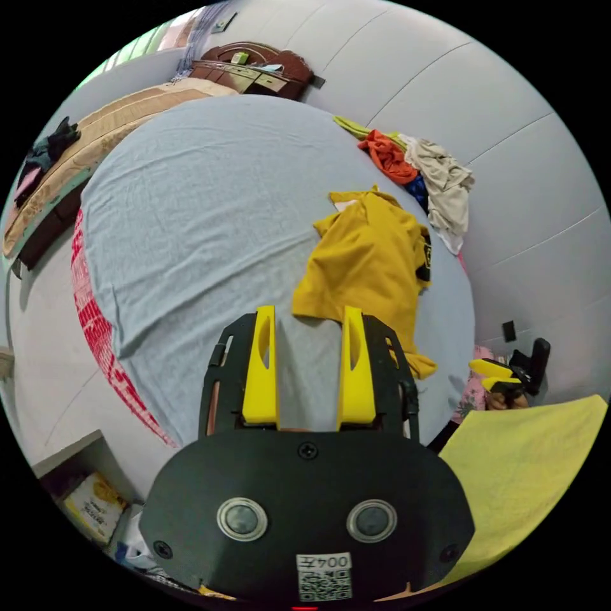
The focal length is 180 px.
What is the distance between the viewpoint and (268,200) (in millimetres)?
237

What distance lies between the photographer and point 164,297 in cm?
14.7

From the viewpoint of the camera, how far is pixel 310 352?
0.21m

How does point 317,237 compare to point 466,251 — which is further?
point 466,251

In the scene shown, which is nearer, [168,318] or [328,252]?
[168,318]

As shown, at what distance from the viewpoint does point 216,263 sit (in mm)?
181

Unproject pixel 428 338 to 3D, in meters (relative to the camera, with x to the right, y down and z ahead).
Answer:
(0.252, 0.059, 0.332)

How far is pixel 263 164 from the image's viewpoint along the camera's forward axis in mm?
256

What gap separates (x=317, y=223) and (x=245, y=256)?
0.424ft

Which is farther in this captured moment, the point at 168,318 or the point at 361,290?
the point at 361,290

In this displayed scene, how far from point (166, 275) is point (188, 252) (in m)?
0.04

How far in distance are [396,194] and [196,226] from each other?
23.67 inches

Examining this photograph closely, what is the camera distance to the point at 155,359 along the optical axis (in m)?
0.13

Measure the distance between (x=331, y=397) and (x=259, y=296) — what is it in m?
0.15

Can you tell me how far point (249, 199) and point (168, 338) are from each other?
0.21 metres

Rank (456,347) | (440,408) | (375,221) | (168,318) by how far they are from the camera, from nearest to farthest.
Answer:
(168,318) < (375,221) < (440,408) < (456,347)

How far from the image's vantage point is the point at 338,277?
228 millimetres

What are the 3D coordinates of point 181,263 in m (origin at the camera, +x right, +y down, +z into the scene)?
(-0.140, -0.051, 0.162)

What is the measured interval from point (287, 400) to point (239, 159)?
0.38 meters

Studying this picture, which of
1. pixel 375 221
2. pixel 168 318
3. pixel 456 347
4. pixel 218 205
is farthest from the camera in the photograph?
pixel 456 347

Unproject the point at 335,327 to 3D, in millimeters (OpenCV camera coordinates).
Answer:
(33, 22, 231)

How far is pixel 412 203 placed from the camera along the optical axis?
536 mm

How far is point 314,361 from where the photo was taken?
8.08 inches
